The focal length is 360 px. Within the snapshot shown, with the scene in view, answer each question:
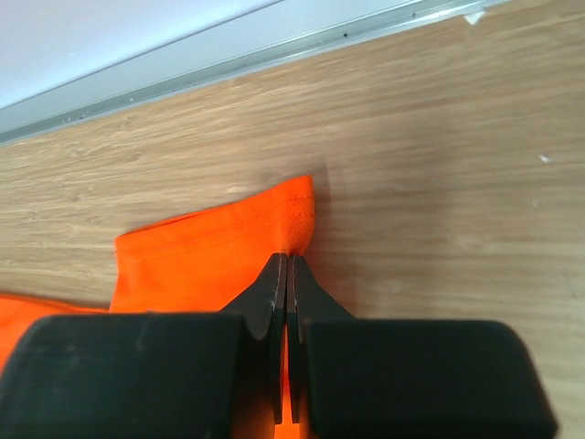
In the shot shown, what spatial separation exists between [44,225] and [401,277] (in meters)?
0.27

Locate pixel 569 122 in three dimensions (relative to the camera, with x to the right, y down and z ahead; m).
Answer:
(0.092, -0.032, 0.118)

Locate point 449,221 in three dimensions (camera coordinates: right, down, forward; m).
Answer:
(0.060, 0.001, 0.138)

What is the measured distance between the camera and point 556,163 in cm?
12.1

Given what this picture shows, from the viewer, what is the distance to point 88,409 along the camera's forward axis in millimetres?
29

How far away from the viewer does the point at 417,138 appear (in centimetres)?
14.1

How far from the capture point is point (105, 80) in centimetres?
23.3

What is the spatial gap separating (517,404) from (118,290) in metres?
0.24

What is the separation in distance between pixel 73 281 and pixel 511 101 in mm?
293

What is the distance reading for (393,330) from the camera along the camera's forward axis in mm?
34

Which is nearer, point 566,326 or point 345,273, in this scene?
point 566,326

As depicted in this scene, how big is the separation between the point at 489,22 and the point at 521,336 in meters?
0.11

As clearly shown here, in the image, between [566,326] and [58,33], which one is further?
[58,33]

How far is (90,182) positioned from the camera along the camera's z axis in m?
0.24

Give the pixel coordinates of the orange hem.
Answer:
(210, 256)

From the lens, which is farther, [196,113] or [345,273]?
[196,113]

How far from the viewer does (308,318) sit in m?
0.08

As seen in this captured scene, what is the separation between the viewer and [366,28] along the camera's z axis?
0.508 ft
